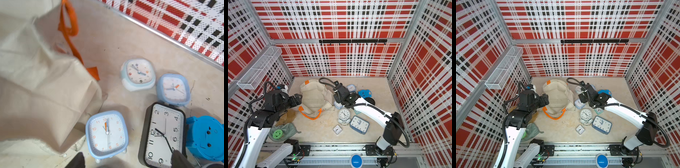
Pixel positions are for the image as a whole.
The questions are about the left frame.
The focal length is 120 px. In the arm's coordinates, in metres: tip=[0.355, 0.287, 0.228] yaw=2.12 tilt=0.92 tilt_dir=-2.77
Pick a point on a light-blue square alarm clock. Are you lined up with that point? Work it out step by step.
Light-blue square alarm clock: at (107, 134)
Spot straight below the gripper: (107, 155)
Gap right in the image ~ -0.001 m
Gap up in the image ~ 0.040 m
Image right, in the arm's axes = (cos(yaw), sin(yaw)) = (cos(2.12), sin(2.12)) = (-0.522, 0.853)
Image up, in the arm's axes = (-sin(yaw), cos(yaw)) = (-0.853, -0.522)
Move = gap right * image right + gap up * image up = -0.001 * (-0.522, 0.853) + 0.040 * (-0.853, -0.522) = (-0.034, -0.022) m
New position = tip + move = (0.355, 0.287) + (-0.034, -0.022) = (0.321, 0.265) m
Length of the move = sqrt((-0.034)**2 + (-0.022)**2) = 0.040 m
Lined up (within 0.02 m)? 0.040 >= 0.02, so no
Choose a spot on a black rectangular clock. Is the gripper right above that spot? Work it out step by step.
Black rectangular clock: at (163, 136)
Spot straight below the gripper: (107, 155)
Gap right in the image ~ 0.138 m
Gap up in the image ~ 0.040 m
Image right, in the arm's axes = (cos(yaw), sin(yaw)) = (cos(2.12), sin(2.12)) = (-0.522, 0.853)
Image up, in the arm's axes = (-sin(yaw), cos(yaw)) = (-0.853, -0.522)
Move = gap right * image right + gap up * image up = 0.138 * (-0.522, 0.853) + 0.040 * (-0.853, -0.522) = (-0.106, 0.097) m
New position = tip + move = (0.355, 0.287) + (-0.106, 0.097) = (0.249, 0.384) m
Length of the move = sqrt((-0.106)**2 + 0.097**2) = 0.144 m
Lined up (within 0.02 m)? 0.144 >= 0.02, so no
